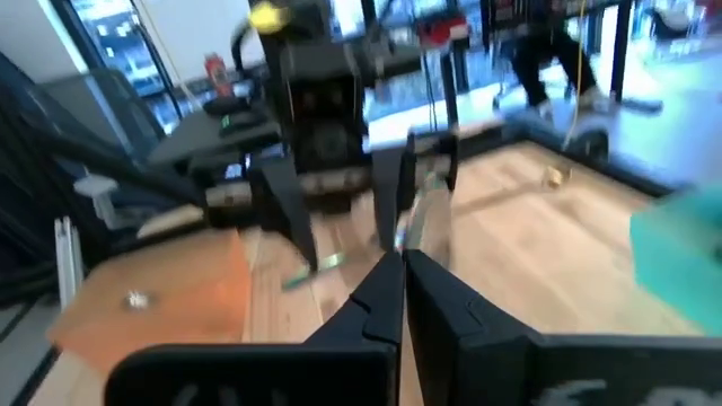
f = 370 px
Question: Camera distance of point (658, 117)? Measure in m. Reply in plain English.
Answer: Depth: 2.41 m.

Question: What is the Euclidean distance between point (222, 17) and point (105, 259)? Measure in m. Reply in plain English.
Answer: Roughly 2.49 m.

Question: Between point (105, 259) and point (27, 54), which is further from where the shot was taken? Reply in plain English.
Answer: That's point (27, 54).

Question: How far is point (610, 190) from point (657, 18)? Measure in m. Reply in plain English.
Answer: Best guess: 3.91 m.

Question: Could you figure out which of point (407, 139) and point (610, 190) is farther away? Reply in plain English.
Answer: Point (610, 190) is more distant.

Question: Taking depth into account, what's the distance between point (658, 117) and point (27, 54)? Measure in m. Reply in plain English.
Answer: Around 4.37 m.

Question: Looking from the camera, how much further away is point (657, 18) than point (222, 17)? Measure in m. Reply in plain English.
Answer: Point (657, 18) is 0.68 m farther back.

